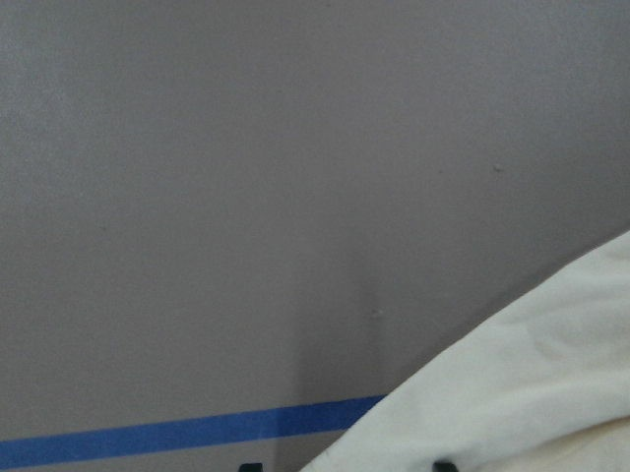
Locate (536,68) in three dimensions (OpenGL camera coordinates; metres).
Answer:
(0.086, 0.066, -0.177)

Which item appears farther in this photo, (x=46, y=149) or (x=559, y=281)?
(x=46, y=149)

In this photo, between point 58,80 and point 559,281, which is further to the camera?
point 58,80

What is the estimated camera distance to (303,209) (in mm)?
174

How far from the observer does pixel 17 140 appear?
0.185 metres

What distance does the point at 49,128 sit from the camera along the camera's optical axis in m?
0.185

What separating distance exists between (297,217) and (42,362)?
11.0 cm

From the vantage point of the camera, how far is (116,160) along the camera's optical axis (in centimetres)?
18.1

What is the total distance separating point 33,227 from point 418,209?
0.149m

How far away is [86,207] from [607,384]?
197 mm

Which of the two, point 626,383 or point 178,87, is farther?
point 178,87

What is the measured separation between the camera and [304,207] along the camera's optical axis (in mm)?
174

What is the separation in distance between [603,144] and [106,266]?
19.4cm

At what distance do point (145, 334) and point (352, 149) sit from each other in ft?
0.344

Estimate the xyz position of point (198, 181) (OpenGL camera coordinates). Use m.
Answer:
(-0.045, 0.022, -0.178)

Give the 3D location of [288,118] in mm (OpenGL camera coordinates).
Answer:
(-10, 47, -180)

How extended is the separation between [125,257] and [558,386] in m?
0.161

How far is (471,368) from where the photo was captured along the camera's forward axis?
0.513ft

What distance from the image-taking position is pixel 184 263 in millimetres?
173

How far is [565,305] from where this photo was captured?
6.20 inches

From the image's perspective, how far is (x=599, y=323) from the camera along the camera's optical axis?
155 millimetres
